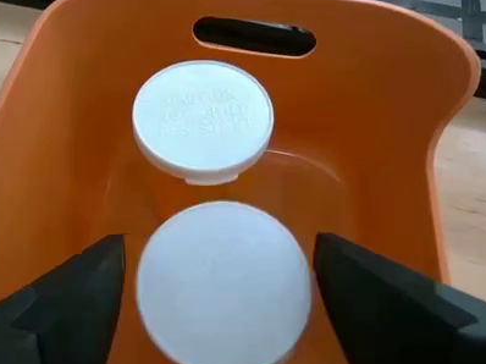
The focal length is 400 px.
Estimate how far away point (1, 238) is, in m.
0.132
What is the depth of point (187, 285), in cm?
10.2
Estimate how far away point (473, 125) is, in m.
0.222
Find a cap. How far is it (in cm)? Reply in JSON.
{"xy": [202, 105], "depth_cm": 14.6}
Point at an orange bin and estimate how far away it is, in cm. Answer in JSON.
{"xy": [370, 94], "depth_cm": 16.5}
